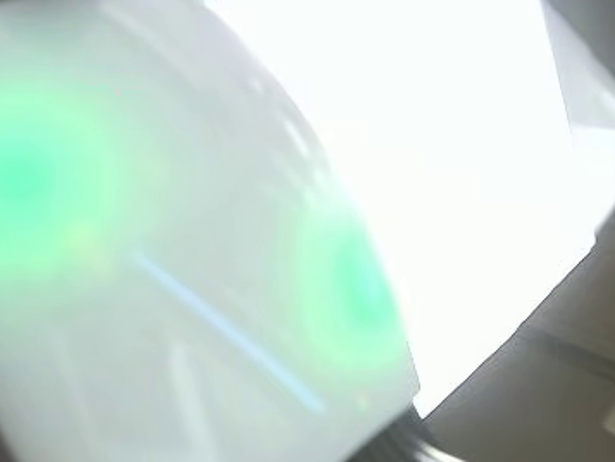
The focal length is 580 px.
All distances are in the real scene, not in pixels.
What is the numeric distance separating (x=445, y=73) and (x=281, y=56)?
0.171m

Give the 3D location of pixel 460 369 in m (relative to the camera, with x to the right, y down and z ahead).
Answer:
(0.182, 0.166, 0.680)

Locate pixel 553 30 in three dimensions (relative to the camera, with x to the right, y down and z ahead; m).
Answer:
(0.255, -0.208, 0.618)

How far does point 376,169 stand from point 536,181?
22.2cm

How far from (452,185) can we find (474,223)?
0.194 feet

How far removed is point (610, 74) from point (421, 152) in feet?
0.934

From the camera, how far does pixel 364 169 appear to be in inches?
20.84

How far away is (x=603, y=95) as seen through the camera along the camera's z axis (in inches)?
25.97

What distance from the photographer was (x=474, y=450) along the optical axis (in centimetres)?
234.8

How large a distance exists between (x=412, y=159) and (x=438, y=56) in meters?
0.095

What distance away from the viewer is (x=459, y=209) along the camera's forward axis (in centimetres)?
60.3

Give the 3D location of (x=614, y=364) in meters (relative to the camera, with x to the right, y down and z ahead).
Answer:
(1.182, 0.516, 2.197)

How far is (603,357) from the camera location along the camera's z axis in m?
2.237

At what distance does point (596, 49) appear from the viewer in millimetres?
656

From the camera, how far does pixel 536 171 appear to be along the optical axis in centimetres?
64.5

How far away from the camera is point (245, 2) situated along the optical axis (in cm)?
43.0

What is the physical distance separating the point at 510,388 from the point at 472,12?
84.64 inches

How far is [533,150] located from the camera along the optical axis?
63.4 cm
